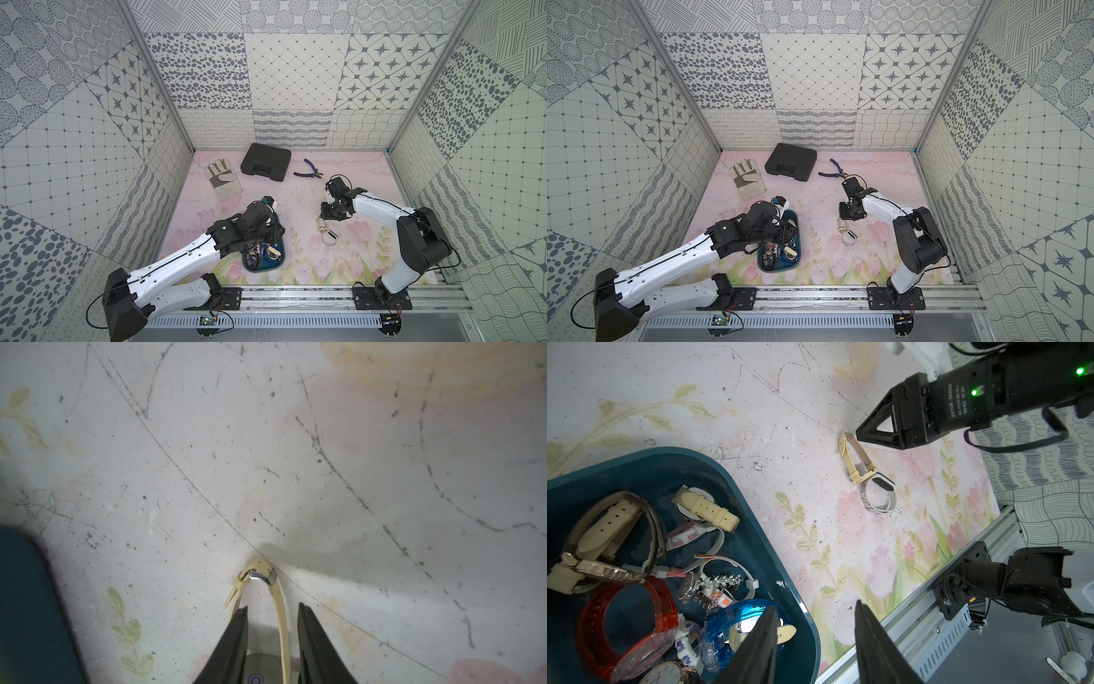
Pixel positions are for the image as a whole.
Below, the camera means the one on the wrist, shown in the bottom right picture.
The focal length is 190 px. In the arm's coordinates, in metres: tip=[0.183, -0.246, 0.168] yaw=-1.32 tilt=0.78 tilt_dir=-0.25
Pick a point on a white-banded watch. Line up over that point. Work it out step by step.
White-banded watch: pixel (878, 493)
Going straight down, the gripper lands at: (763, 578)
Offset right in the image ≈ 0.193 m
Offset up in the image ≈ 0.119 m
Image right, in the arm's axes = (cos(yaw), sin(yaw)) = (cos(-1.32), sin(-1.32)) = (0.248, -0.969)
Image up, in the arm's axes = (-sin(yaw), cos(yaw)) = (0.969, 0.248)
Move = offset right · image right + offset up · image up = 0.193 · (0.248, -0.969) + 0.119 · (0.969, 0.248) = (0.163, -0.158) m
New position = tip + move = (0.183, -0.246) + (0.163, -0.158) = (0.346, -0.404) m
Distance to move = √(0.163² + (-0.158)²) = 0.227 m
Already lined up (within 0.02 m)? 0.227 ≥ 0.02, so no
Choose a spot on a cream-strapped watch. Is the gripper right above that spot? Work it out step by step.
Cream-strapped watch: pixel (856, 460)
Going straight down, the gripper lands at: (763, 578)
Offset right in the image ≈ 0.144 m
Offset up in the image ≈ 0.164 m
Image right, in the arm's axes = (cos(yaw), sin(yaw)) = (cos(-1.32), sin(-1.32)) = (0.248, -0.969)
Image up, in the arm's axes = (-sin(yaw), cos(yaw)) = (0.969, 0.248)
Move = offset right · image right + offset up · image up = 0.144 · (0.248, -0.969) + 0.164 · (0.969, 0.248) = (0.195, -0.099) m
New position = tip + move = (0.183, -0.246) + (0.195, -0.099) = (0.378, -0.345) m
Distance to move = √(0.195² + (-0.099)²) = 0.219 m
Lined up (within 0.02 m)? 0.219 ≥ 0.02, so no
